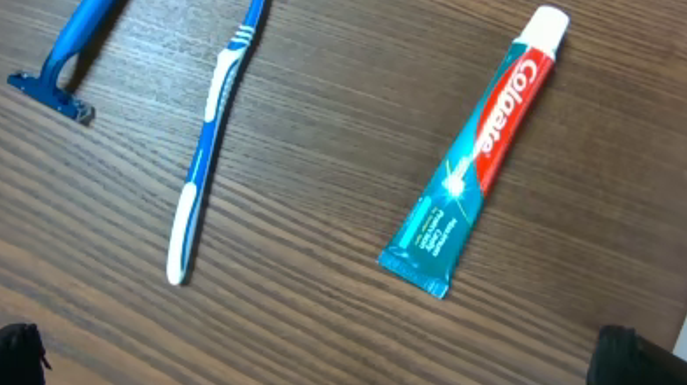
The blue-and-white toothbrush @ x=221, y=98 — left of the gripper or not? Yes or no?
yes

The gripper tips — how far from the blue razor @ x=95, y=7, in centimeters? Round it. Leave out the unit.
23

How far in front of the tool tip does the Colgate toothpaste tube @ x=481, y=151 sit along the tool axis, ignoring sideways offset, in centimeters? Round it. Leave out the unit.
16

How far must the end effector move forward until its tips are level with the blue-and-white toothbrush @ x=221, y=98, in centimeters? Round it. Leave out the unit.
19

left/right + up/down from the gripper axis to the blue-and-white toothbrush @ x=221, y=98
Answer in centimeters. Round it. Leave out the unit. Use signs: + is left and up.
(5, -3)

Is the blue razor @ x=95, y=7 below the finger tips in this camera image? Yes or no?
no

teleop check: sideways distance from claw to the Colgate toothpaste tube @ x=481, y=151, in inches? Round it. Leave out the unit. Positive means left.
-3

